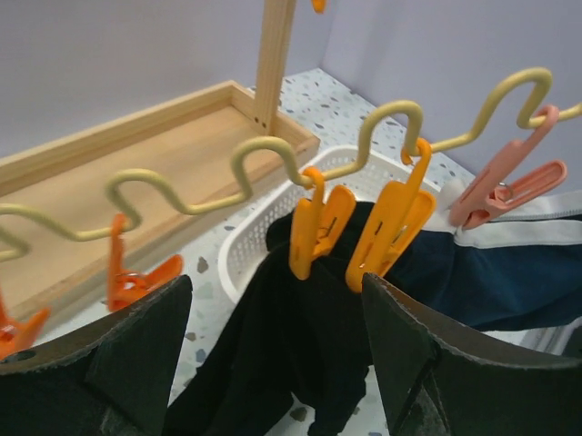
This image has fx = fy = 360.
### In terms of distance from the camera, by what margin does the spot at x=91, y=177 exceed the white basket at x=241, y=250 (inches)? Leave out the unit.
3.6

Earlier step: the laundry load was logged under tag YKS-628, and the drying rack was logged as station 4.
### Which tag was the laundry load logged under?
YKS-628

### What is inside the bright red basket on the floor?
The basket is white, not red; dark fabric is in it

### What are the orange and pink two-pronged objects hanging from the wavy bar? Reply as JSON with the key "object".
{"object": "clothespins"}

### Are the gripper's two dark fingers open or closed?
Open

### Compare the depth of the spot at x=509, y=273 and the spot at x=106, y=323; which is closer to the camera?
spot at x=106, y=323

